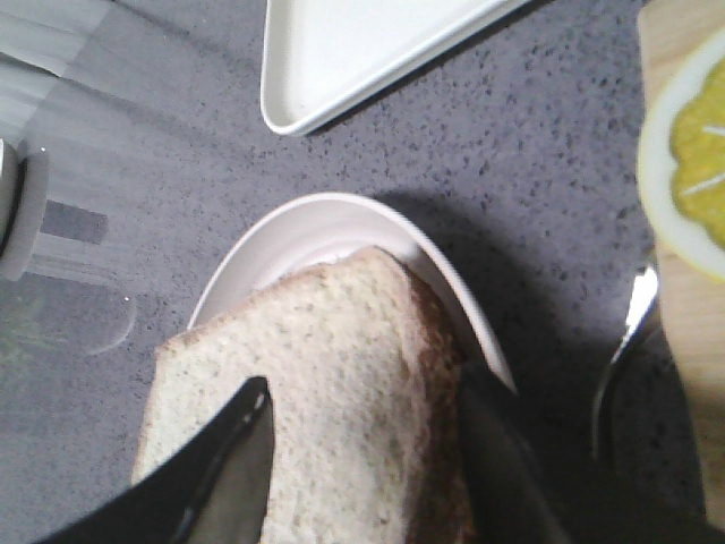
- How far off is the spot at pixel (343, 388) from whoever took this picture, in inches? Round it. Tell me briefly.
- 6in, roughly.
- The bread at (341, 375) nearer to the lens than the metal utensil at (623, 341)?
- No
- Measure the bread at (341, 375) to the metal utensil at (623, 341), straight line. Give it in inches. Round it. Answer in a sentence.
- I get 3in.
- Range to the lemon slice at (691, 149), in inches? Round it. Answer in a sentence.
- It's 5in away.
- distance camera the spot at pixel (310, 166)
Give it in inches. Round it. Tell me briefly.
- Estimated at 10in.
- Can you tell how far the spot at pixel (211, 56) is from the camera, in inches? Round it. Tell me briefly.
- Looks like 15in.
